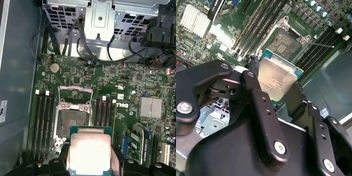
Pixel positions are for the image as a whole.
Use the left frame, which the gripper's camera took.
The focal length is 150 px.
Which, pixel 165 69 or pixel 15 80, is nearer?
pixel 15 80

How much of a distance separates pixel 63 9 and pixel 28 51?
97 mm

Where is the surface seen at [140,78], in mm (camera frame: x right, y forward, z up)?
(113, 318, 19)

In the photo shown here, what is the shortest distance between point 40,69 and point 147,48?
22.9 centimetres

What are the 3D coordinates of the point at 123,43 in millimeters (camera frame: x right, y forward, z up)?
(80, 335, 102)

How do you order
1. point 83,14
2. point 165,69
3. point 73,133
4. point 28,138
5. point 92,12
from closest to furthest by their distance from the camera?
point 73,133
point 92,12
point 83,14
point 28,138
point 165,69

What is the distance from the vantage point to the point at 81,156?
0.488ft

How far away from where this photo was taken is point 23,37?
22.1 centimetres

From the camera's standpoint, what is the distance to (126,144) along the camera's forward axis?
0.297 meters

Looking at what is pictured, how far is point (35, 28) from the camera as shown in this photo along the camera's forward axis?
0.281 m

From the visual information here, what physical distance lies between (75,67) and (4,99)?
161 millimetres

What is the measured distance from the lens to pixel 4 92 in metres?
0.188

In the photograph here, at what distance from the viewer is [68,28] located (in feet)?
1.062

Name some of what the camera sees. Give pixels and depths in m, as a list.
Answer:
- socket (73, 119): 0.304 m
- motherboard (130, 88): 0.316 m

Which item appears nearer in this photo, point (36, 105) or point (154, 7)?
point (154, 7)

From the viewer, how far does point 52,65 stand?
30.5 centimetres

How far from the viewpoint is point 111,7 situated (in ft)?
0.805

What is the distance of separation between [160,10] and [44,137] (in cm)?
31.6
